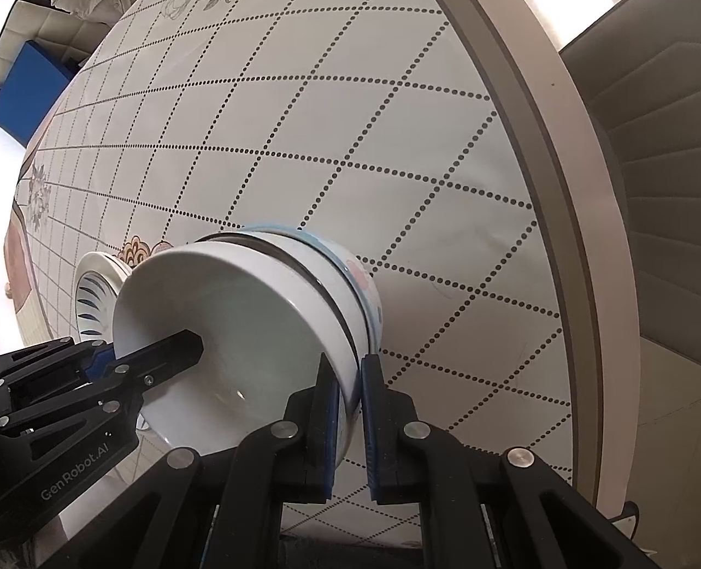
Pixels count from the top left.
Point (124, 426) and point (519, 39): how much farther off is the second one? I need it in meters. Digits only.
0.05

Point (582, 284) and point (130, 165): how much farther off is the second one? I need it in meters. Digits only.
0.11

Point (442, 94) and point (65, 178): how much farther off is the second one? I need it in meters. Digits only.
0.17

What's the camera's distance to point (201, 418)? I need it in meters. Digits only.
0.15

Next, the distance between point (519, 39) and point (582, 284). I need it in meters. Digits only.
0.15

